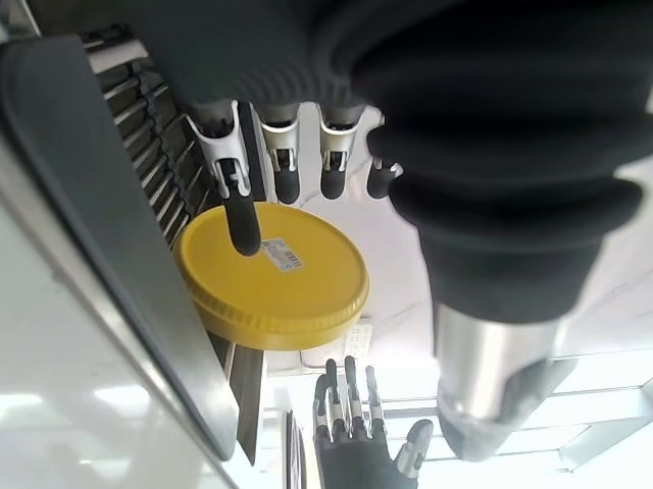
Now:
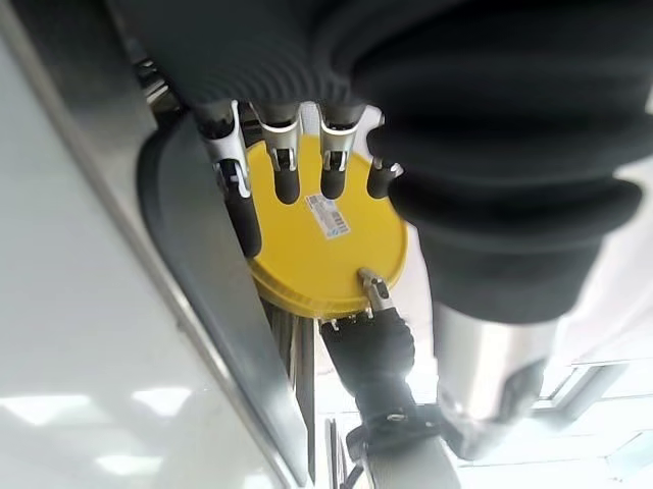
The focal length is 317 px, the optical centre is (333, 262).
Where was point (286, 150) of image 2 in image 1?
on the gripper
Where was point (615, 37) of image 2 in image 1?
on the gripper
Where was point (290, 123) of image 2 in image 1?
on the gripper
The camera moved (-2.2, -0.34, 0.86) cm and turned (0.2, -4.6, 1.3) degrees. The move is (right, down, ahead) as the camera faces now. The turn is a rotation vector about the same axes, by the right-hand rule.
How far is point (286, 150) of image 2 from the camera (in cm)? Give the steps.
In image 1: it moves with the camera, so can't triangulate
Depth ≈ 15.6 cm
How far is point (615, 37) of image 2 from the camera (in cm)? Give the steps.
In image 1: it moves with the camera, so can't triangulate
Depth ≈ 3.9 cm
